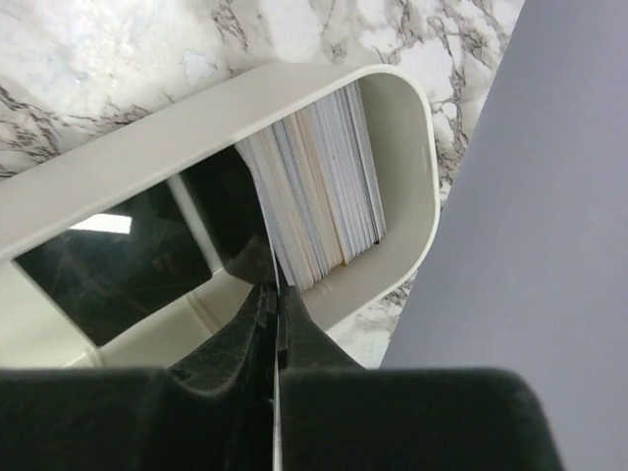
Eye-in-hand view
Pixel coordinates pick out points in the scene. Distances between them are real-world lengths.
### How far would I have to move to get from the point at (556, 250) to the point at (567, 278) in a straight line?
0.8 in

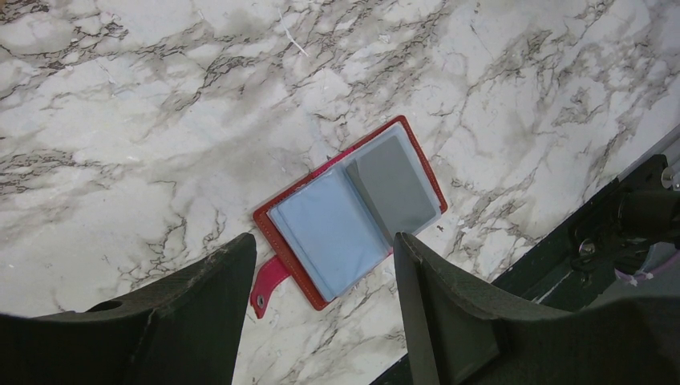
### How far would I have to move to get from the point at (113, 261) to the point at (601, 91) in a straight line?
21.0 in

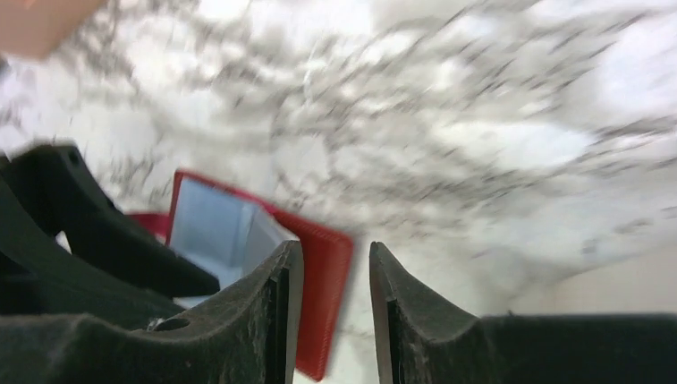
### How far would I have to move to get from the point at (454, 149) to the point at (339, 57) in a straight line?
3.5 in

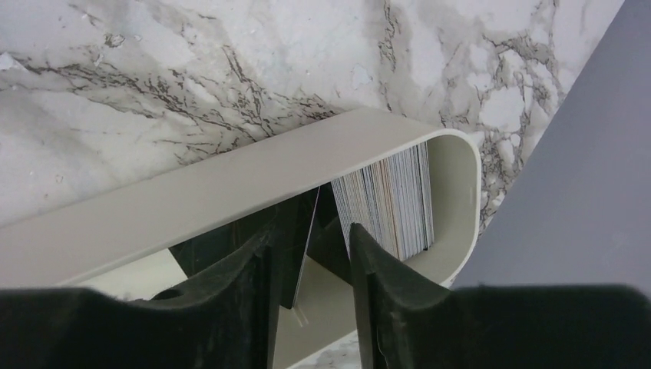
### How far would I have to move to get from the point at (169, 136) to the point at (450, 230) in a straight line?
6.9 in

